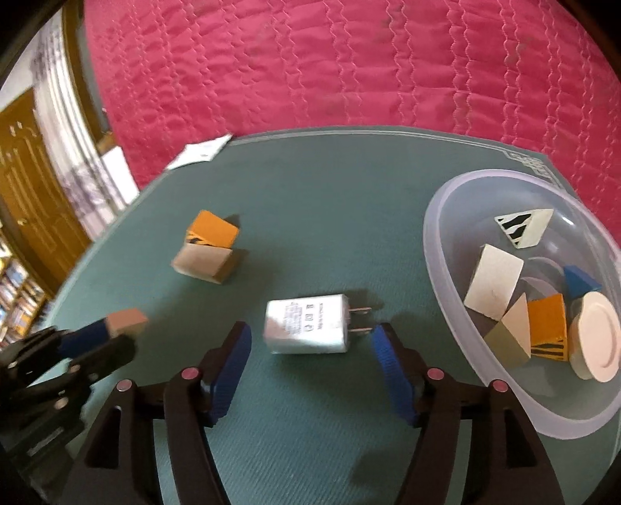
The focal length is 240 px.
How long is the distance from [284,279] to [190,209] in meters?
0.191

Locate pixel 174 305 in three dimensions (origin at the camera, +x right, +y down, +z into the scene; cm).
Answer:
(-11.3, 3.5, 17.3)

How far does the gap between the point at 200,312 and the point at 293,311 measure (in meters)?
0.085

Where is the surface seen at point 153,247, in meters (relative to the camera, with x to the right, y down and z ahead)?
(-0.188, -0.018, 0.240)

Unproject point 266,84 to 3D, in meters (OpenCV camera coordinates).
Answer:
(-0.085, -0.340, 0.359)

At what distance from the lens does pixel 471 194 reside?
0.157 metres

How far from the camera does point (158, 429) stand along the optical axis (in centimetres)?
10.3

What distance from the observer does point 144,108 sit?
44.8 cm

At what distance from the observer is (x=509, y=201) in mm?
158

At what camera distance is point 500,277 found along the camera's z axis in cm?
11.0

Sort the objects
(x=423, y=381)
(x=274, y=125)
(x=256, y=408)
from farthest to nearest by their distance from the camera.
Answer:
(x=274, y=125)
(x=256, y=408)
(x=423, y=381)

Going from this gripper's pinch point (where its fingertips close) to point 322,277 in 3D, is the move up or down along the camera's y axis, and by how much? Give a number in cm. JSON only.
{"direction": "up", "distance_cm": 2.6}

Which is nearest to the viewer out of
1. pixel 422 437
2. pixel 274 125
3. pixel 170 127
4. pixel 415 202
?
pixel 422 437

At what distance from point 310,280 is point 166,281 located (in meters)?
0.138

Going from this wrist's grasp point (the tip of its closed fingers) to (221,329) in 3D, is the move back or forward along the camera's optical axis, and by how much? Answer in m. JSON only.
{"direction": "forward", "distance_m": 0.022}

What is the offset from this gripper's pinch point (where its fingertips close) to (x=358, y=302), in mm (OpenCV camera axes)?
(28, -12, 17)

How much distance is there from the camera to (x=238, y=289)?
0.172m

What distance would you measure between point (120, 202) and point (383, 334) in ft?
7.174

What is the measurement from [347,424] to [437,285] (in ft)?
0.270

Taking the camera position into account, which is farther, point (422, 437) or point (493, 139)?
point (493, 139)

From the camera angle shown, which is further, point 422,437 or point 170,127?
point 170,127

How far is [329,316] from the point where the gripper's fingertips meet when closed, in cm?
1.7

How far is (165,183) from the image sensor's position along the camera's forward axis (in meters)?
0.383

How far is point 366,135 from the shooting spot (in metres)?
0.328

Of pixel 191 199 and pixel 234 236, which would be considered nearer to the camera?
pixel 234 236

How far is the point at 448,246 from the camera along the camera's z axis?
0.445 feet

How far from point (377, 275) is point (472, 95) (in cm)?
37.6
